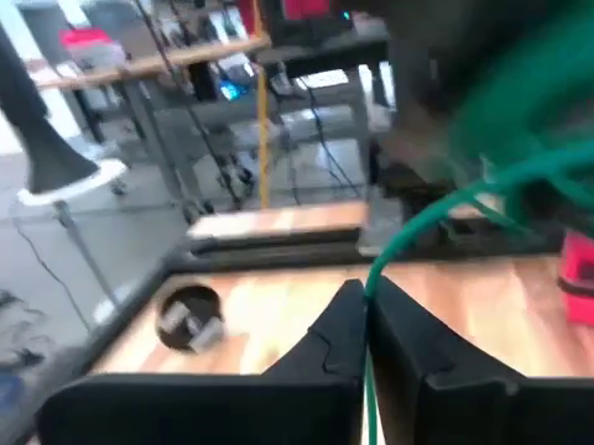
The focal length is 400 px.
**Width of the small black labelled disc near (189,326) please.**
Best guess: 6 cm.

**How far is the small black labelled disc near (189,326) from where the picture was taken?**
Its depth is about 42 cm.

